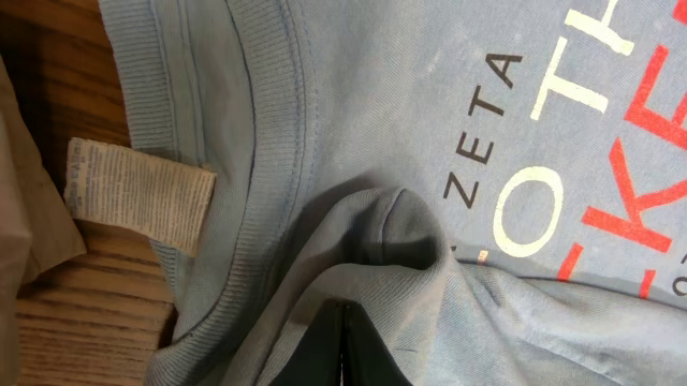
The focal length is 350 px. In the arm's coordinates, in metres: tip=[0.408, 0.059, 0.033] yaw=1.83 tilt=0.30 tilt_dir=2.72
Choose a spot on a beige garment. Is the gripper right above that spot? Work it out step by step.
Beige garment: at (41, 240)
Where the gripper would land: (335, 298)
Offset right in the picture ≈ -0.086 m
Offset up in the picture ≈ 0.016 m
Picture right, in the arm's axes = (cos(yaw), sin(yaw)) = (cos(1.83), sin(1.83)) = (-0.256, 0.967)
Picture up, in the arm's axes = (-sin(yaw), cos(yaw)) = (-0.967, -0.256)
Move = offset right · picture right + offset up · picture up = -0.086 · (-0.256, 0.967) + 0.016 · (-0.967, -0.256) = (0.007, -0.087) m
New position = tip + move = (0.408, 0.059) + (0.007, -0.087) = (0.415, -0.028) m
Distance to move = √(0.007² + (-0.087)²) = 0.087 m
Lined up (within 0.02 m)? 0.087 ≥ 0.02, so no
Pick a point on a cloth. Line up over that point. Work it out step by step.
Cloth: at (497, 105)
Where the gripper would land: (335, 298)
Offset right in the picture ≈ 0.067 m
Offset up in the picture ≈ 0.058 m
Picture right, in the arm's axes = (cos(yaw), sin(yaw)) = (cos(1.83), sin(1.83)) = (-0.256, 0.967)
Picture up, in the arm's axes = (-sin(yaw), cos(yaw)) = (-0.967, -0.256)
Move = offset right · picture right + offset up · picture up = 0.067 · (-0.256, 0.967) + 0.058 · (-0.967, -0.256) = (-0.073, 0.050) m
New position = tip + move = (0.408, 0.059) + (-0.073, 0.050) = (0.335, 0.109) m
Distance to move = √((-0.073)² + 0.050²) = 0.088 m
Already lined up (within 0.02 m)? 0.088 ≥ 0.02, so no
